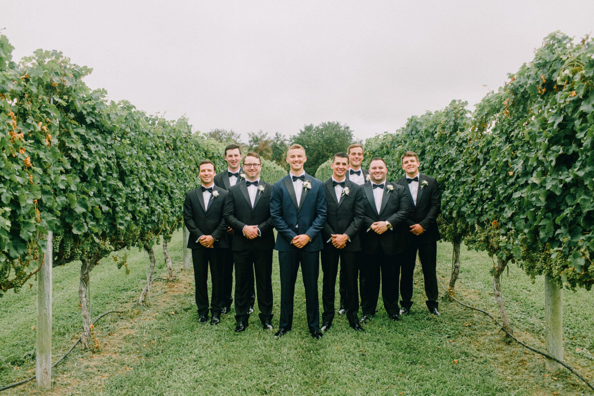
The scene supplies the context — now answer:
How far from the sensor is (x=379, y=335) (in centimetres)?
485

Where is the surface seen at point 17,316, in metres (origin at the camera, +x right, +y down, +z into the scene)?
(-4.72, 2.00, 5.98)

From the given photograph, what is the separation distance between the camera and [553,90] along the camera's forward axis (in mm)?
3467

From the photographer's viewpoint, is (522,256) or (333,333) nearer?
(522,256)

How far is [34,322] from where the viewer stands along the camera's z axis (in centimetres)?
551

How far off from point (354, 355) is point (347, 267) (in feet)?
3.96

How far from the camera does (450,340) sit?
4.78 meters

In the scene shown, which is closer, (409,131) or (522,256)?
(522,256)

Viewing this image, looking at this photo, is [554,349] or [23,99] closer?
[23,99]

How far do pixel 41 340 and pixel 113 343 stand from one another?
4.12 ft

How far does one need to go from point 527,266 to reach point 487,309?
2.41 m

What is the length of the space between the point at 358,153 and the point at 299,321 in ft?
9.81

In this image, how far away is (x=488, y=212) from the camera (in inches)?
181

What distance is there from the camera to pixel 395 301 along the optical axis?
18.1 feet

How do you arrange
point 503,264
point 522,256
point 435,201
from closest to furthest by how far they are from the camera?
point 522,256, point 503,264, point 435,201

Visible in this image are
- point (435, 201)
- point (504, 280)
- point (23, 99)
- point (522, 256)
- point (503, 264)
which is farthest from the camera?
point (504, 280)

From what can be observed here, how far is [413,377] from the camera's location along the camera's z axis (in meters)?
3.81

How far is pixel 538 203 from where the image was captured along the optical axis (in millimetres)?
3355

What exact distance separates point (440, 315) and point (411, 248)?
114 cm

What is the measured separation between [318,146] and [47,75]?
5768cm

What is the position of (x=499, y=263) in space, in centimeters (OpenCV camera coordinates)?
(268, 86, 468)

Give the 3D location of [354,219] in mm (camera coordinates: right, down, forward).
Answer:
(812, 298, 5023)

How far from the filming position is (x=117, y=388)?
372 cm
